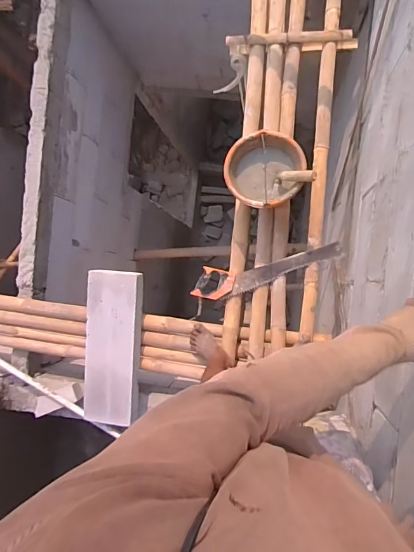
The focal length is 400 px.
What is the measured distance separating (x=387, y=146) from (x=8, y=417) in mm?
1697

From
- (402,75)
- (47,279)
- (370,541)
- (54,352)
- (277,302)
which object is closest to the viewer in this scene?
(370,541)

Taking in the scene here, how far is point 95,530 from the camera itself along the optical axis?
22.4cm

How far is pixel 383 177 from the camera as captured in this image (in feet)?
3.608

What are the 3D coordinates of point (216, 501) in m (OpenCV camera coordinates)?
(0.007, 0.157, 0.276)

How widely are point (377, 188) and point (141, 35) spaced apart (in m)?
1.704

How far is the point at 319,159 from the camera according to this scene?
55.40 inches

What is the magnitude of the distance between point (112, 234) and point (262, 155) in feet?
4.448

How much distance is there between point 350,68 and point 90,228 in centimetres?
151.8

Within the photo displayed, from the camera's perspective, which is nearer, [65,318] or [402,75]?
[402,75]

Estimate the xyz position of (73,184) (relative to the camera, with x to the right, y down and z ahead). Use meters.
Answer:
(-0.657, -0.450, 1.959)

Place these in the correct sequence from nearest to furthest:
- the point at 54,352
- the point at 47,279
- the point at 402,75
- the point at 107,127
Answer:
the point at 402,75
the point at 54,352
the point at 47,279
the point at 107,127

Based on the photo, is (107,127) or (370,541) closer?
(370,541)

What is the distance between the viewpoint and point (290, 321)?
1.744 meters

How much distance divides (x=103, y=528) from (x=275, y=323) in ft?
4.001

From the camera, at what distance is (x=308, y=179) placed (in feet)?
4.016

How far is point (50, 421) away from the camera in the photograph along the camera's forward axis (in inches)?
62.30

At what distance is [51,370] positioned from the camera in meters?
1.872

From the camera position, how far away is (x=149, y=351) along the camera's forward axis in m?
1.564

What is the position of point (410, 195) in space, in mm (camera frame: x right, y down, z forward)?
(434, -171, 846)

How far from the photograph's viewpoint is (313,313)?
1.387 metres

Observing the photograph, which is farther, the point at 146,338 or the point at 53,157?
the point at 53,157

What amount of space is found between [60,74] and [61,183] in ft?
1.563
